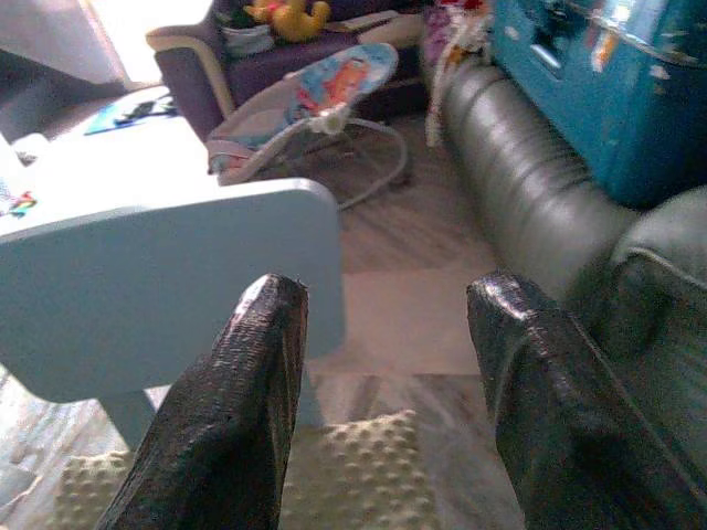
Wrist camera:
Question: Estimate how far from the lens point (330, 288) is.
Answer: Maybe 0.413 metres.

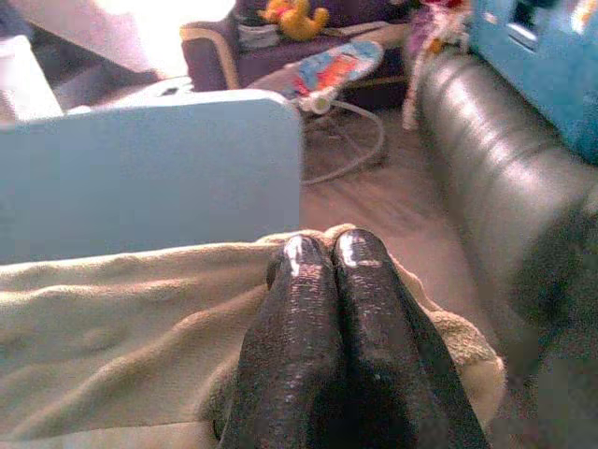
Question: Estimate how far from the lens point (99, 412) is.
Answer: Maybe 0.095 metres.

